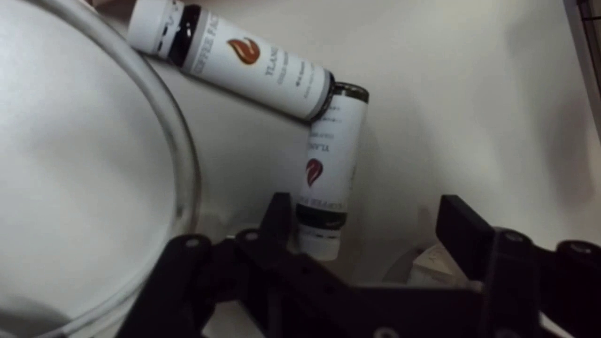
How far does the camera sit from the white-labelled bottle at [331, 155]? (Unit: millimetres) That's 154 millimetres.
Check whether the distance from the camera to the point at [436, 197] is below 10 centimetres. no
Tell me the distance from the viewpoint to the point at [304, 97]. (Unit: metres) Looks like 0.143 metres.
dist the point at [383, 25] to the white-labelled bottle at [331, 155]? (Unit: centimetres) Around 8.1 centimetres.
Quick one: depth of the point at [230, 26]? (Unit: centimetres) Somewhere near 12.7 centimetres.
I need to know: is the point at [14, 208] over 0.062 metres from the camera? yes
